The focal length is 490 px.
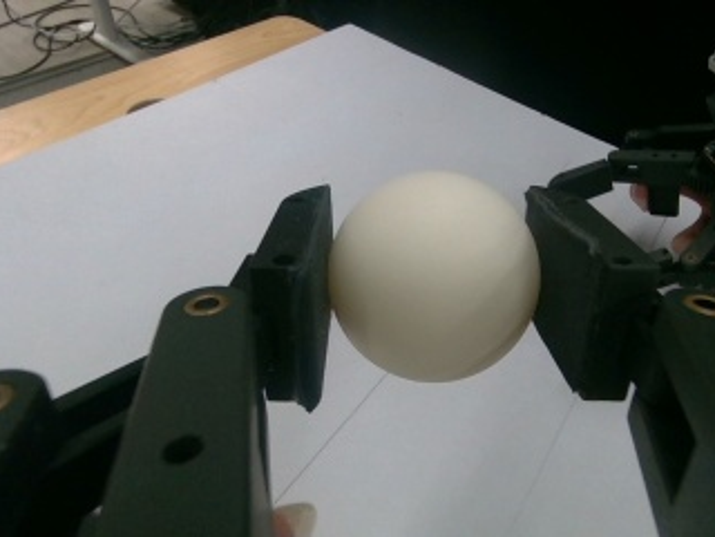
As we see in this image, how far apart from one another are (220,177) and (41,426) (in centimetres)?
31.9

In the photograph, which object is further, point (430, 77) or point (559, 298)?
point (430, 77)

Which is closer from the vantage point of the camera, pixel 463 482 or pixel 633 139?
pixel 463 482

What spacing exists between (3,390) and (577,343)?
87 millimetres

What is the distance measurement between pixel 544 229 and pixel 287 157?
0.315 m

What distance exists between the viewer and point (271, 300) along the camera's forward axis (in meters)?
0.083

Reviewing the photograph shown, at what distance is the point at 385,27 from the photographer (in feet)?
4.561

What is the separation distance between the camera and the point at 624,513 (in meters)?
0.225

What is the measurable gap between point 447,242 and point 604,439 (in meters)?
0.217

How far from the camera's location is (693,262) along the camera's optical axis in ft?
0.754

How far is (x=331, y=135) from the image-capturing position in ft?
1.367

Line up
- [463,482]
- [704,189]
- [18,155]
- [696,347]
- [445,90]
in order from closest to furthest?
1. [696,347]
2. [463,482]
3. [704,189]
4. [18,155]
5. [445,90]

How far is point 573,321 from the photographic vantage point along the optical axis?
87 mm

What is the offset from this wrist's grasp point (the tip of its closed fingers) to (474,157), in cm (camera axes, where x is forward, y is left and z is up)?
(30.9, -8.9, 9.2)

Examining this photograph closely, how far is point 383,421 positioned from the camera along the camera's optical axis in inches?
9.80

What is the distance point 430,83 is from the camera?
0.497 m

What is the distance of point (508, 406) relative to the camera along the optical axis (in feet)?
0.852

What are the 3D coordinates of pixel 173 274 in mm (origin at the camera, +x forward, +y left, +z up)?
(301, 110, -3)

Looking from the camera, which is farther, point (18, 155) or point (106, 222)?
point (18, 155)

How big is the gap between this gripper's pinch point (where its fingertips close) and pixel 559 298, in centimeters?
3.2

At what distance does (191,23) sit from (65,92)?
1.890 m

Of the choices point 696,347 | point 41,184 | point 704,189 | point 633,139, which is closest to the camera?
point 696,347

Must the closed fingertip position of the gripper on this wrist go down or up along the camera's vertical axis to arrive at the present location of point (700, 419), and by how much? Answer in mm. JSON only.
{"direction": "down", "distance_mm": 24}

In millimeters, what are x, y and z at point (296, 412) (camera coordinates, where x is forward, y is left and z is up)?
(249, 30, -73)

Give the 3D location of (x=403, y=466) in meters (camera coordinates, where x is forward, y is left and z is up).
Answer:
(0.234, -0.023, -0.096)

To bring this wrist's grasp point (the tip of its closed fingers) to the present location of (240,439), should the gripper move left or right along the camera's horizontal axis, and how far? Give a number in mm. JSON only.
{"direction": "left", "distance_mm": 27}

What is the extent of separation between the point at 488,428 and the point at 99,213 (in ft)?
0.910
